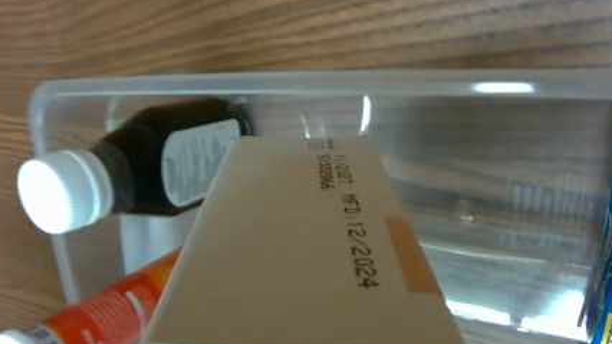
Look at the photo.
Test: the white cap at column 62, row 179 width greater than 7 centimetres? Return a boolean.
false
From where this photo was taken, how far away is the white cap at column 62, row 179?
0.169 metres
